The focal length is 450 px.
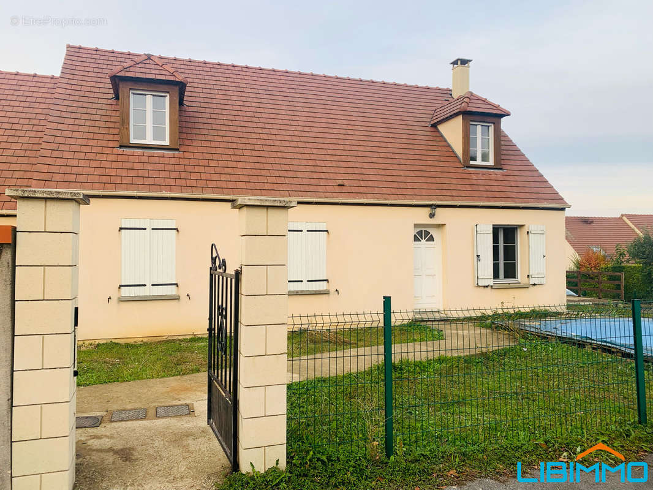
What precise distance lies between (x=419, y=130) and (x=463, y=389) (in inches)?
370

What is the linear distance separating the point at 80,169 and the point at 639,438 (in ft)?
34.2

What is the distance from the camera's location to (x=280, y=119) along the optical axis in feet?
41.3

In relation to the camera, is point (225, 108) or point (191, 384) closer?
point (191, 384)

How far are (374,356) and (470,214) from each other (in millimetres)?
5993

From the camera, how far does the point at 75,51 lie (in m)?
12.0

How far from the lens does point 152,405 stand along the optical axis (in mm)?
5508

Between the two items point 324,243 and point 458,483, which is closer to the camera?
point 458,483

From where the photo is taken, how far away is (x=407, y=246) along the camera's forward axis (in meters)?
11.6

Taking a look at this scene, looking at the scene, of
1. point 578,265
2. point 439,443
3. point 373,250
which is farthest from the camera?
point 578,265

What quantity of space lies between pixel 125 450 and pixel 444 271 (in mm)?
9463

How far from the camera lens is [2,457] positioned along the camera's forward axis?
129 inches

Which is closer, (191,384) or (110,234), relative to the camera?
(191,384)

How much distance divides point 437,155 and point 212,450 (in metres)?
10.9

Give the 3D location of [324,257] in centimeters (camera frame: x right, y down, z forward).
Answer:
(-5, 30, 1095)

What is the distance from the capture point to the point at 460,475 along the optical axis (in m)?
3.93

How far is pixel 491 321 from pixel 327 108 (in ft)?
33.1

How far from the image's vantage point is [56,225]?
11.1 ft

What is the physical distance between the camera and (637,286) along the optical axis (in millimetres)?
17453

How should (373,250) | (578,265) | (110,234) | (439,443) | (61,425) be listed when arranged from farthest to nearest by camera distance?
(578,265)
(373,250)
(110,234)
(439,443)
(61,425)

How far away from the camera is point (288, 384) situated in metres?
6.25

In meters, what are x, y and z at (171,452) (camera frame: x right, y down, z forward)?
(-1.42, 1.91, 4.17)

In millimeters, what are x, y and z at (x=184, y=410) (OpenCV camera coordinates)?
(-1662, 1942, 5320)
